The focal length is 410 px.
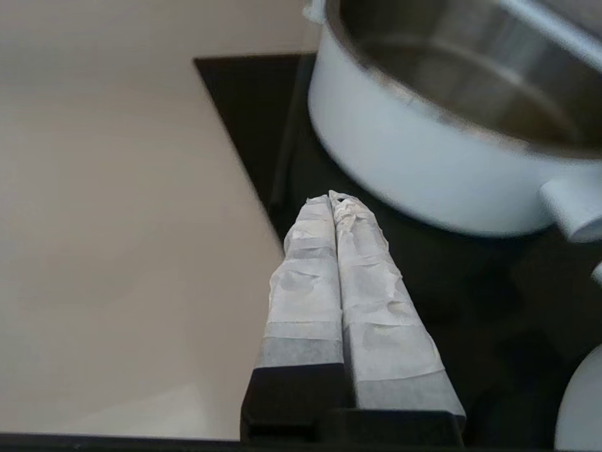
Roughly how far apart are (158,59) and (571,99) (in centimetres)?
48.1

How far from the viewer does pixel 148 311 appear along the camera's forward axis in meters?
0.260

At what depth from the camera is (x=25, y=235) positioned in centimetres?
28.2

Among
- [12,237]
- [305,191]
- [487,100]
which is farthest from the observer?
[487,100]

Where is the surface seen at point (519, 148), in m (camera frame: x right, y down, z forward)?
(0.161, -0.057, 0.294)

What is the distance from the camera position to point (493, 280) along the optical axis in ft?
1.088

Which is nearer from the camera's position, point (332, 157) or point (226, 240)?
point (226, 240)

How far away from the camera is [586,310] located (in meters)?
0.327

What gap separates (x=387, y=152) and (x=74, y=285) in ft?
0.840

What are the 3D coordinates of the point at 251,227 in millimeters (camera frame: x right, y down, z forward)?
(-40, 1, 322)

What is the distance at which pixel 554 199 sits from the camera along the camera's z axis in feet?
1.026

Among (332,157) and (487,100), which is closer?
(332,157)

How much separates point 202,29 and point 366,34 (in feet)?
0.699

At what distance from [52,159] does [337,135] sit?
0.818ft

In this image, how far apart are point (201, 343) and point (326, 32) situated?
292mm

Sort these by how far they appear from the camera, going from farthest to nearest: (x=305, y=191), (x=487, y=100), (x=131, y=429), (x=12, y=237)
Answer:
(x=487, y=100) → (x=305, y=191) → (x=12, y=237) → (x=131, y=429)

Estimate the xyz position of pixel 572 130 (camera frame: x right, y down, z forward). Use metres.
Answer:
(0.306, -0.107, 0.447)

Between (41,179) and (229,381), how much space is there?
224 mm

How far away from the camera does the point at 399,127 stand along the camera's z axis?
12.63 inches

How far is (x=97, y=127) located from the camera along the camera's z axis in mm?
371

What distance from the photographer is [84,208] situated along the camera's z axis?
307 mm

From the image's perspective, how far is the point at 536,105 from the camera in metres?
0.492

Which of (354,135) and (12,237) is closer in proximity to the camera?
(12,237)
